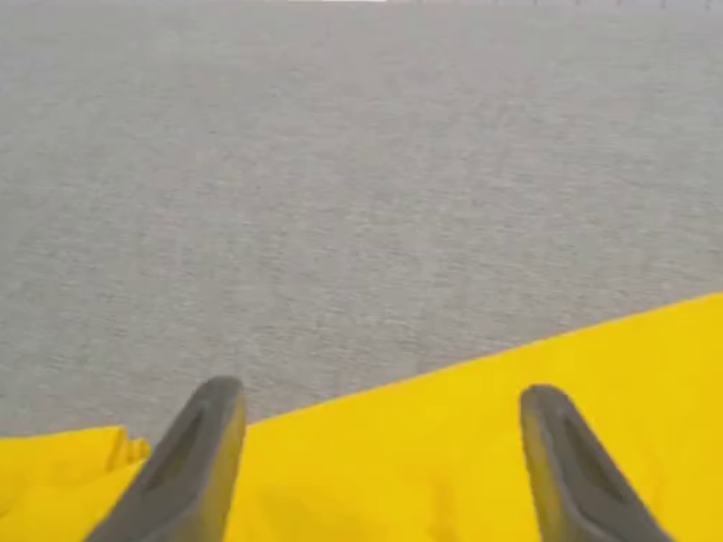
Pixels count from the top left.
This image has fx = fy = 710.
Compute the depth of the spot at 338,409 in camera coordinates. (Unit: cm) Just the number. 21.0
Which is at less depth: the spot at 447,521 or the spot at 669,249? spot at 447,521
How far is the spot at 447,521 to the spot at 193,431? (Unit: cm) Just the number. 10.8
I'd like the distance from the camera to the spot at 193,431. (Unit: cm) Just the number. 9.5
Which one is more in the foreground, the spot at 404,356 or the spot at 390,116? spot at 404,356
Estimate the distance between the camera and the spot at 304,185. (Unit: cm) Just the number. 30.8
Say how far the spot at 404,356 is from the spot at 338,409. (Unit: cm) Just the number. 4.0
